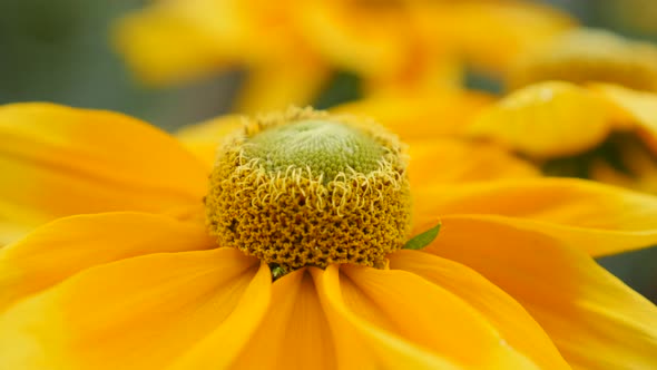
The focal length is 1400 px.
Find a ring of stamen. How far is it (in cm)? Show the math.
Pixel: (311, 191)
Endpoints: (211, 186), (409, 195)
Size in the image = sqrt((409 - 211)^2 + (195 - 186)^2) = 198 px
Real size ≈ 2.0 cm
Distance = focal length * real size / size in the image = 1400 * 2.0 / 198 = 14.1 cm
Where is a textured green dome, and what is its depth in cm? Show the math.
Pixel: (315, 148)
Endpoints: (245, 145), (383, 152)
Size in the image = sqrt((383 - 245)^2 + (152 - 145)^2) = 138 px
Real size ≈ 1.4 cm
Distance = focal length * real size / size in the image = 1400 * 1.4 / 138 = 14.2 cm
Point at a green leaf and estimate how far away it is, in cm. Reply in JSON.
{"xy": [422, 239], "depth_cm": 14.2}
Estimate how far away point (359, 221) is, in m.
0.139
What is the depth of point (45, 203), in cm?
14.7
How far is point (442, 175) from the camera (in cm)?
16.9
